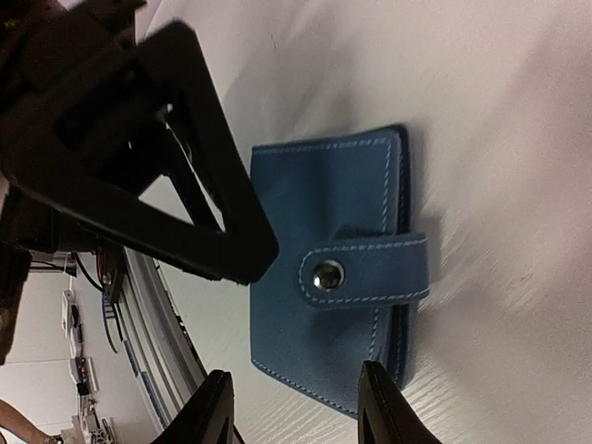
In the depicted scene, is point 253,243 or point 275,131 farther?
point 275,131

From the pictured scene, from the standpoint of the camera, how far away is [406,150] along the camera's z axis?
0.11 m

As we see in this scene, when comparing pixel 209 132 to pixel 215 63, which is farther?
pixel 215 63

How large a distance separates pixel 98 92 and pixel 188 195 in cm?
8.4

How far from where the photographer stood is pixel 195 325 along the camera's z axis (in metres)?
0.22

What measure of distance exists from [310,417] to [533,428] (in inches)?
4.11

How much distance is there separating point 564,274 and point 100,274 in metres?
0.42

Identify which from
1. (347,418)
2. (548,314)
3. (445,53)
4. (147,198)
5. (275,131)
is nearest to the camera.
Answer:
(548,314)

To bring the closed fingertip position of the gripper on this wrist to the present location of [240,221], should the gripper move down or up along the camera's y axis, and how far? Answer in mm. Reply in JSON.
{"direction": "up", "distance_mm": 52}

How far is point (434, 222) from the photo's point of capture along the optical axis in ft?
0.35

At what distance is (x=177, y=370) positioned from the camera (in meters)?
0.23

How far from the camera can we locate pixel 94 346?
17.85 inches

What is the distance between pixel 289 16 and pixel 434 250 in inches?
6.02

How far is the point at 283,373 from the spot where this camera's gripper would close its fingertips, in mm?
40

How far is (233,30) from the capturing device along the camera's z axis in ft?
0.67

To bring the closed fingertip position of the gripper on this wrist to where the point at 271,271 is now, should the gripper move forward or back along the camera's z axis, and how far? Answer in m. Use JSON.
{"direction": "forward", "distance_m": 0.044}

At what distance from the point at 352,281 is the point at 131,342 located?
0.944ft

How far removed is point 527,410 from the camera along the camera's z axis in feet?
0.24

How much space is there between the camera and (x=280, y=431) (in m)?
0.15

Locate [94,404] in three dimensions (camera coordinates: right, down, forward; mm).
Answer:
(-410, 384, 508)

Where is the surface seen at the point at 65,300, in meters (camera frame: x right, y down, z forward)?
(-0.516, 0.179, 0.593)

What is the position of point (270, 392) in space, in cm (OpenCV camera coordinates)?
(-1.1, 9.5, 16.0)

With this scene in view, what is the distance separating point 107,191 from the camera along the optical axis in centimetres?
7.0

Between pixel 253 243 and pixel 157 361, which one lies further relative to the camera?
pixel 157 361

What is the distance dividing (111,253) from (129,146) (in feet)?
0.73

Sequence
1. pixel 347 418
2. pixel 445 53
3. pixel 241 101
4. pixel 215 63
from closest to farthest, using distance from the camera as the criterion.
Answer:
pixel 445 53
pixel 347 418
pixel 241 101
pixel 215 63

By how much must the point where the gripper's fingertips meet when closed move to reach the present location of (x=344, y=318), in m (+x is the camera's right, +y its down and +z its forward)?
(0.021, -0.017, 0.017)
